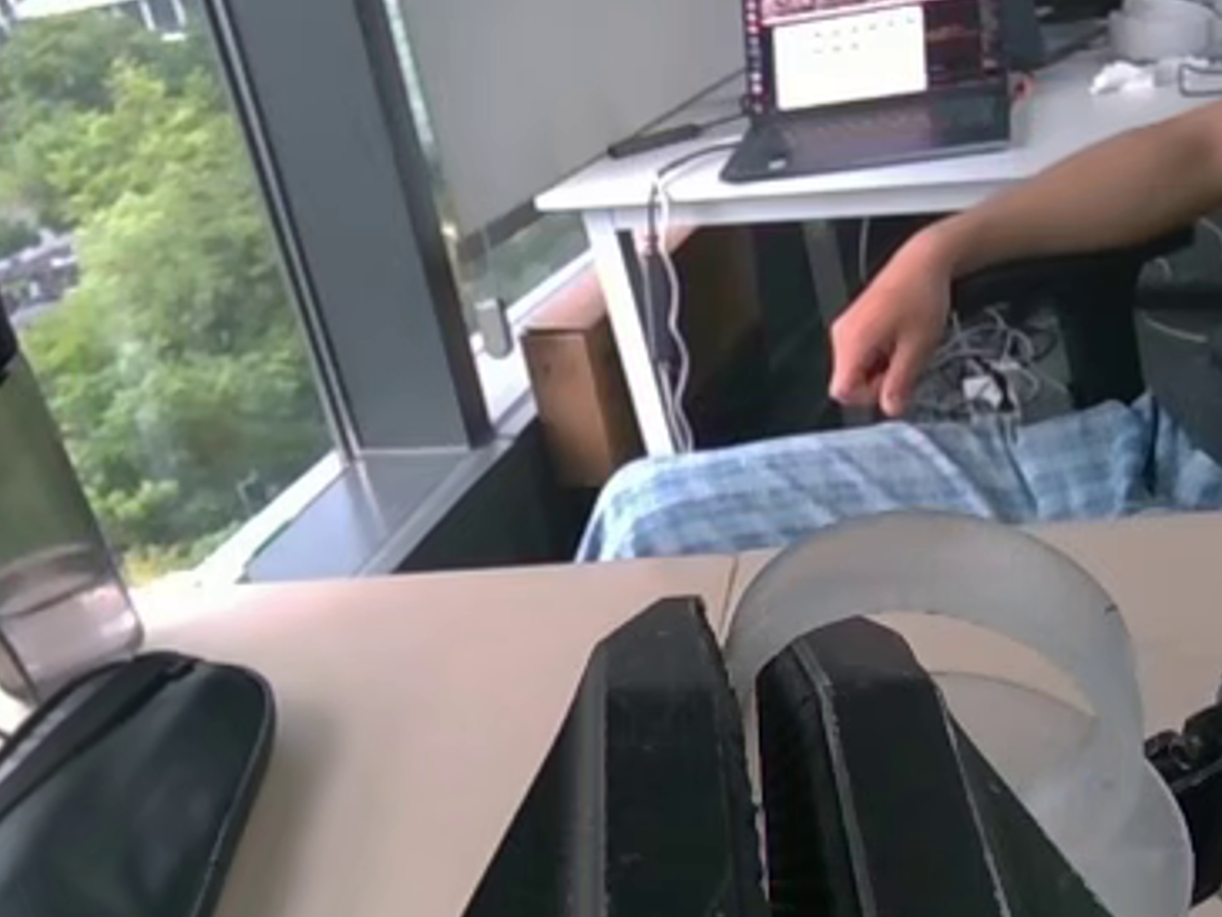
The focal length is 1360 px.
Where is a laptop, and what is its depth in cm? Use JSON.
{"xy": [871, 35], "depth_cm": 130.6}
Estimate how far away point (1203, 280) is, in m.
0.975
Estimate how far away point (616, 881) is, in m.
0.066
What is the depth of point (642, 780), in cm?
7.2
